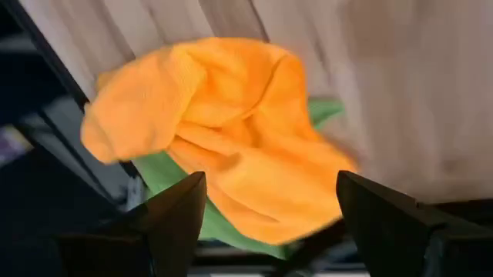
Prompt: how far do the fingers have to go forward to get to the orange towel at <230, 131>
Use cm. Number only.
Response: 10.9

Prompt: Determine whether the gripper is lined up with the orange towel at <230, 131> to a tolerance of 2 cm. Return a boolean.
Response: false

